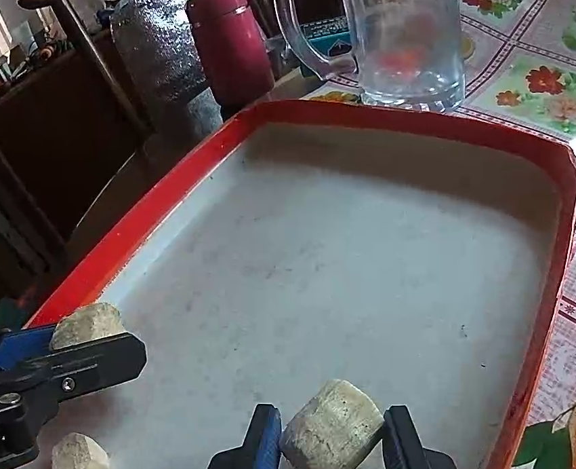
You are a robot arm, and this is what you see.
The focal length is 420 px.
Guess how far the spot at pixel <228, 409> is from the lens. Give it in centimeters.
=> about 15.2 centimeters
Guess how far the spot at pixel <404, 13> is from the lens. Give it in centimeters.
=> about 23.7 centimeters
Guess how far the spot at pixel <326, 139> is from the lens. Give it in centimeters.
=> about 25.8 centimeters
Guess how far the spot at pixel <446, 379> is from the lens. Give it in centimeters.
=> about 13.6 centimeters
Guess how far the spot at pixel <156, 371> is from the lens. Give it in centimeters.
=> about 17.5 centimeters
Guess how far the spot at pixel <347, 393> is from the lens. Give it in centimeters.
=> about 11.0 centimeters
